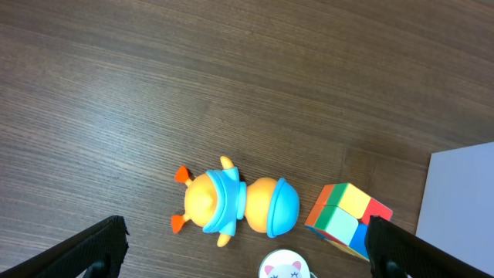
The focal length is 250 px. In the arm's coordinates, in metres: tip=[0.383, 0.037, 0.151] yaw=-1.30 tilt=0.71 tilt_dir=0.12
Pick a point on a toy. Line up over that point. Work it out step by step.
Toy: pixel (221, 200)
Spot straight below the gripper: (226, 214)
Gap right in the picture: about -0.004 m
Gap up in the picture: about 0.011 m
Picture right, in the arm's axes = (cos(yaw), sin(yaw)) = (cos(-1.30), sin(-1.30)) = (0.267, -0.964)
Picture up, in the arm's axes = (-sin(yaw), cos(yaw)) = (0.964, 0.267)
Move = gap right * picture right + gap up * picture up = -0.004 * (0.267, -0.964) + 0.011 * (0.964, 0.267) = (0.010, 0.007) m
Target = tip + move = (0.383, 0.037) + (0.010, 0.007) = (0.393, 0.044) m
Length of the move = sqrt(0.010^2 + 0.007^2) = 0.012 m
Lined up before the move (within 0.02 m)? 0.012 < 0.02, so yes
